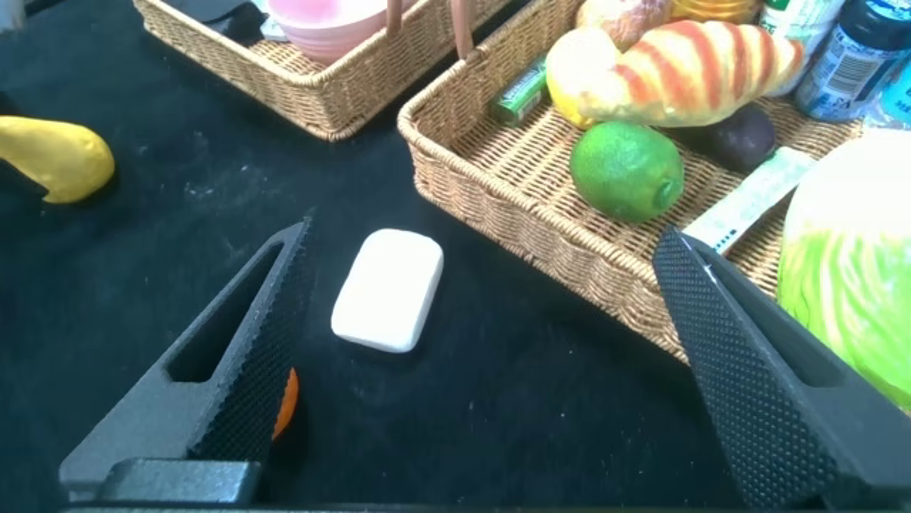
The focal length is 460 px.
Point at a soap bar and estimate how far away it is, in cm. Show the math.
Position in the image: (385, 299)
Endpoints: (369, 344), (406, 232)
Size in pixels = √((406 − 369)² + (344 − 232)²) = 118 px
Actual size ≈ 8.5 cm
Depth = focal length × actual size / size in pixels = 460 × 8.5 / 118 = 33.1 cm
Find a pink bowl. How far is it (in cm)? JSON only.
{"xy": [328, 26], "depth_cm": 40.9}
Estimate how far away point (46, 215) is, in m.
0.422
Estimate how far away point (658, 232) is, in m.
0.334
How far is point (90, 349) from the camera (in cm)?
34.1
